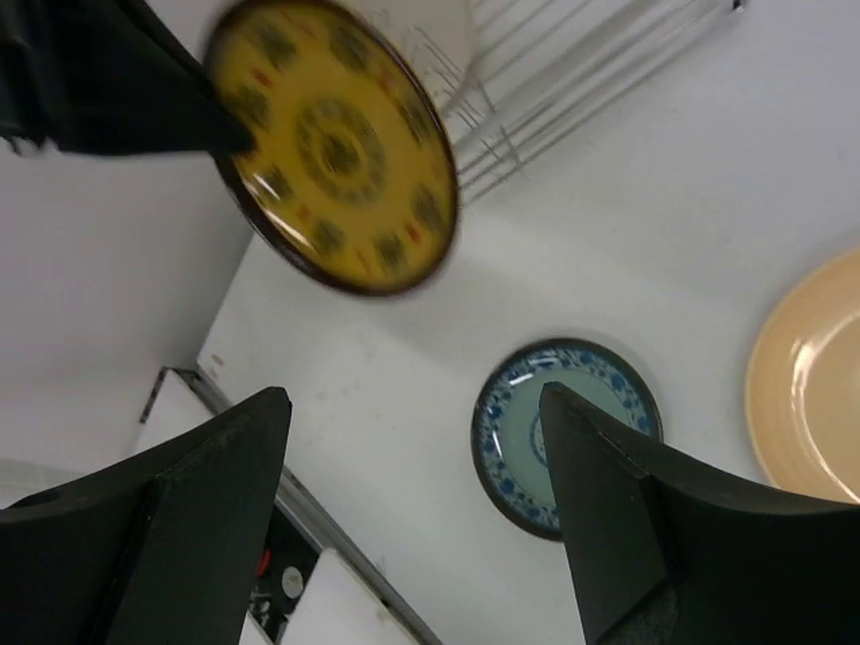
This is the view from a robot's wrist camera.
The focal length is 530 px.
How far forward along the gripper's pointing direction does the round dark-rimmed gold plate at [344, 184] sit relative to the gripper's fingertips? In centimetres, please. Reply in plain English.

The forward distance from the fingertips along the gripper's pointing direction to the round dark-rimmed gold plate at [344, 184] is 14.7 centimetres.

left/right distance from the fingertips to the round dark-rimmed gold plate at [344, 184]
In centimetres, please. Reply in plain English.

Measured left/right from the fingertips, the round dark-rimmed gold plate at [344, 184] sits 3.9 centimetres left.

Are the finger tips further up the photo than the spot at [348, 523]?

Yes.

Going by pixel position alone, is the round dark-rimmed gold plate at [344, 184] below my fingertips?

No.

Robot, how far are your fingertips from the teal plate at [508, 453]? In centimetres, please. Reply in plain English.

Distance from the fingertips to the teal plate at [508, 453]: 29.7 centimetres.

